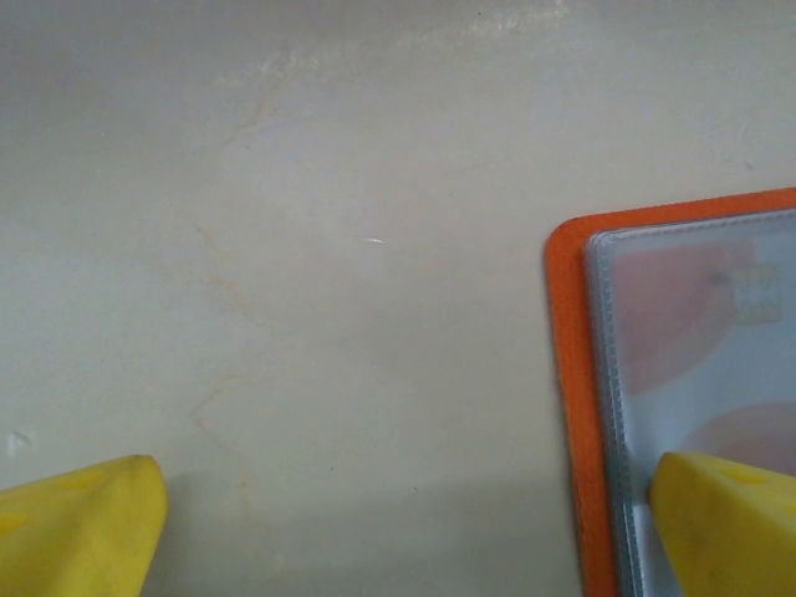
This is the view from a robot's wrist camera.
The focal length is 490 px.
<question>Report the horizontal and vertical correction that brings the gripper in line with the pocketed card. In centimetres, please. Format: JSON Count left and up as positive.</question>
<answer>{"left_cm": -6.0, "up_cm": 2.8}</answer>
<question>How far past the fingertips, in the pointing direction, is the pocketed card (centimetres)? Format: JSON</question>
<answer>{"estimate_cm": 2.3}</answer>
